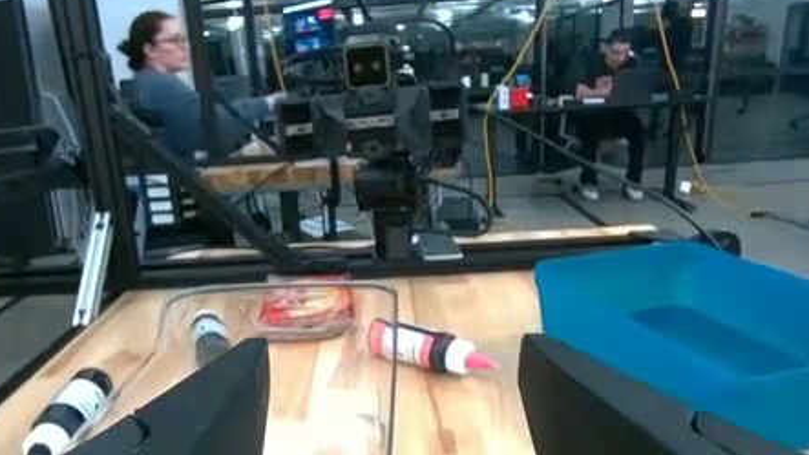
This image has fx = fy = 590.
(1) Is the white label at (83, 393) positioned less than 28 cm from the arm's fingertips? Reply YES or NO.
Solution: NO
